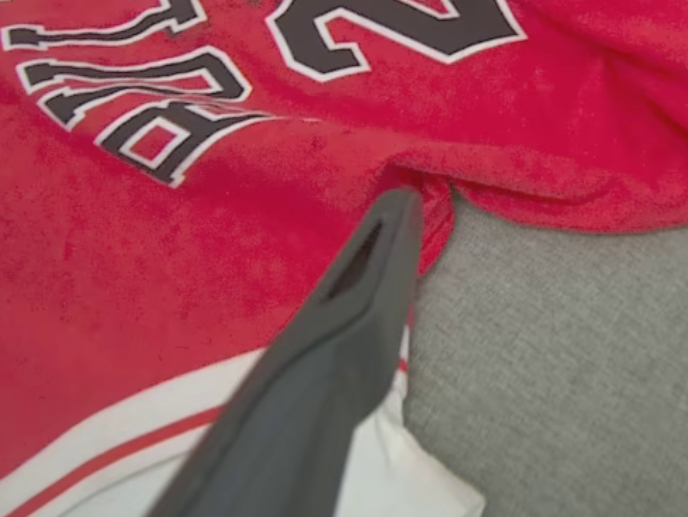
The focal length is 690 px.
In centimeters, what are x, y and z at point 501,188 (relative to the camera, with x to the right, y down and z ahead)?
(4.9, -2.2, 21.6)

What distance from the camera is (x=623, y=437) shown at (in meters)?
0.196

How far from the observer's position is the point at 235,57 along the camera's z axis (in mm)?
245

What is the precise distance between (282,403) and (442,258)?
145mm

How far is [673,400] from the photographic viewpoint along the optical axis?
196 millimetres

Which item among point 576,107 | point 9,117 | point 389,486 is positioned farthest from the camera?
point 9,117

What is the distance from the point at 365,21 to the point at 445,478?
0.153 metres

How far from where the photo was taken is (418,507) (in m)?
0.191

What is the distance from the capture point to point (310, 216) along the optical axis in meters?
0.219

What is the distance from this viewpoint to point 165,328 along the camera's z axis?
227mm

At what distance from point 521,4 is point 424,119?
2.31 inches

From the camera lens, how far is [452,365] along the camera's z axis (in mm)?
209

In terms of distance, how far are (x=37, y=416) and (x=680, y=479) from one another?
0.184 meters

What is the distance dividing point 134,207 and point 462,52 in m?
0.115

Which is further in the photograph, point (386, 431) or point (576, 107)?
point (576, 107)

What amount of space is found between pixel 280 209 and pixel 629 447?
127 mm

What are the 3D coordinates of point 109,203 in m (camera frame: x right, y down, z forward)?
(-0.069, -0.018, 0.237)

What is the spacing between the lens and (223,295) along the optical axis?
0.738 ft

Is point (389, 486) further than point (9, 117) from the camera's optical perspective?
No

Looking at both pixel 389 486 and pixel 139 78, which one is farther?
pixel 139 78

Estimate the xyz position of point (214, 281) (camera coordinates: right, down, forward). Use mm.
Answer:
(-37, 6, 226)

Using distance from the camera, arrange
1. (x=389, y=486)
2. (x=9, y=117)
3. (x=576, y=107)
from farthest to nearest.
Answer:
1. (x=9, y=117)
2. (x=576, y=107)
3. (x=389, y=486)

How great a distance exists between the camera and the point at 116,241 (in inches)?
9.23
